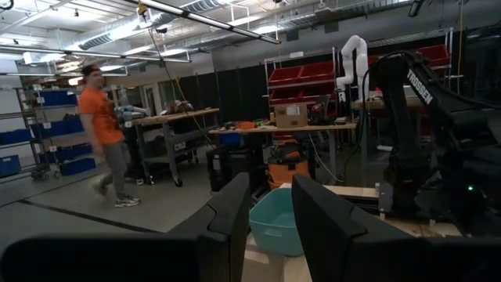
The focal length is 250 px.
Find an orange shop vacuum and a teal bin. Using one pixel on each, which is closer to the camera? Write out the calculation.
Orange shop vacuum: pixel (287, 160), depth ~ 278.2 cm
Teal bin: pixel (279, 232), depth ~ 53.1 cm
Compare the depths: 53.1 < 278.2
Closer to the camera: teal bin
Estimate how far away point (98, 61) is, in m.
5.550
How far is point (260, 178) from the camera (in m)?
3.136
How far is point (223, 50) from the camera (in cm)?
560.9
